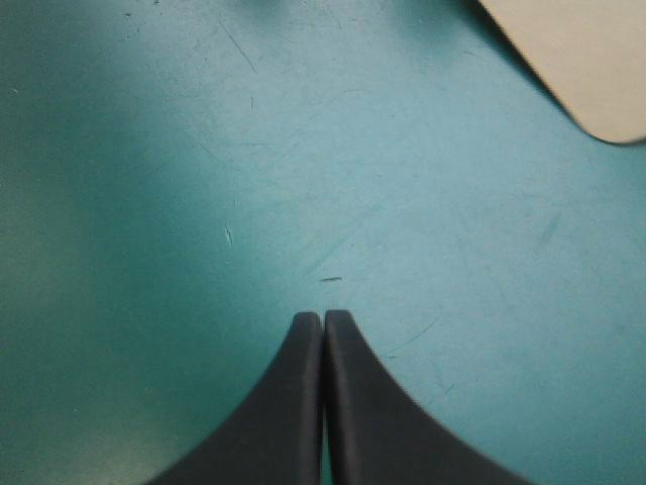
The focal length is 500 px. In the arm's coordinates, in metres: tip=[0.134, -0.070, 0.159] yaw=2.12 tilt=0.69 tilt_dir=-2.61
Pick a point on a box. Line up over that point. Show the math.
Box: pixel (585, 62)
Where the gripper would land: (321, 366)
Error right in the picture: about 0.133 m
Error up in the picture: about 0.141 m
Picture right, in the arm's axes = (cos(yaw), sin(yaw)) = (cos(2.12), sin(2.12)) = (-0.522, 0.853)
Picture up, in the arm's axes = (-sin(yaw), cos(yaw)) = (-0.853, -0.522)
Move = error right * picture right + error up * picture up = 0.133 * (-0.522, 0.853) + 0.141 * (-0.853, -0.522) = (-0.190, 0.040) m
New position = tip + move = (0.134, -0.070) + (-0.190, 0.040) = (-0.056, -0.030) m
Distance to move = sqrt((-0.190)^2 + 0.040^2) = 0.194 m
Lined up before moving (within 0.02 m)? 0.194 >= 0.02, so no
